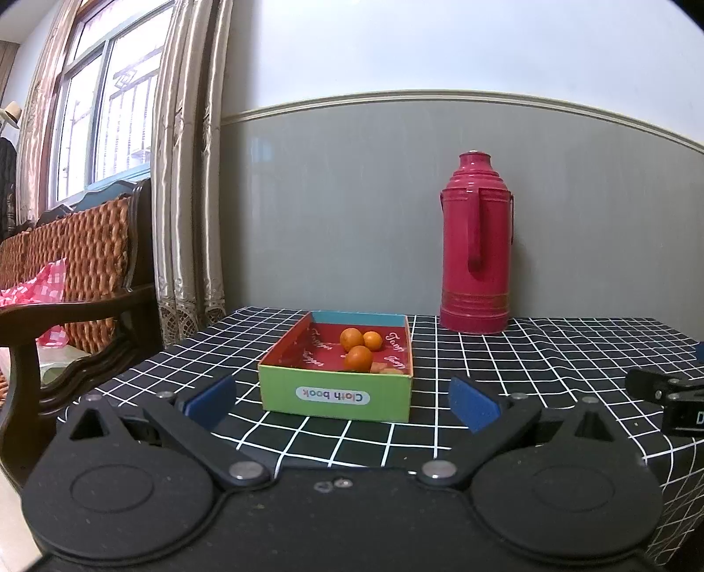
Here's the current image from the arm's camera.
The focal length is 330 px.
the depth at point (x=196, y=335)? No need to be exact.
60 centimeters
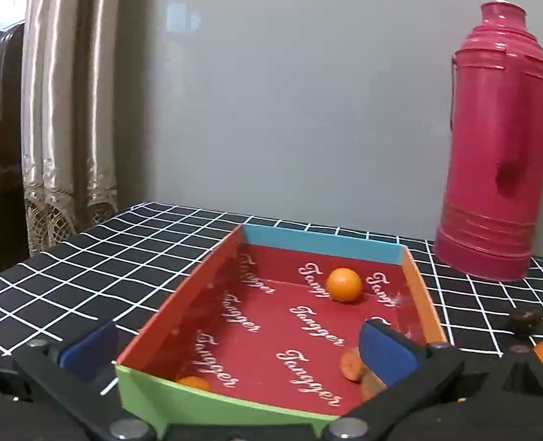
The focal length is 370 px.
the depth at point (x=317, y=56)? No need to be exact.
55 centimeters
